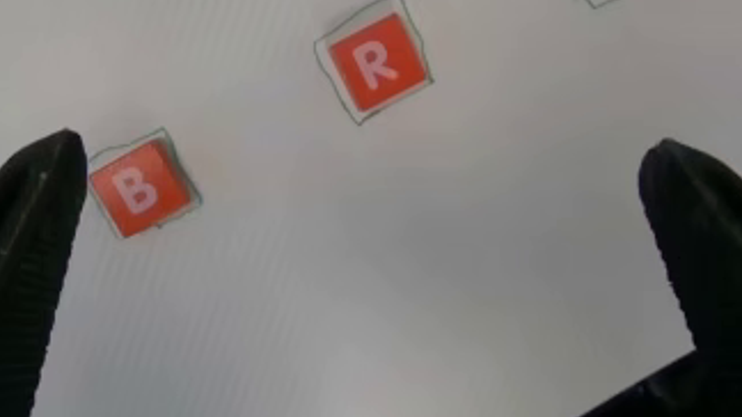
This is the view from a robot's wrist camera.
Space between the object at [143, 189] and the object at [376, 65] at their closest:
74 millimetres
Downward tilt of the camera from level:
77°
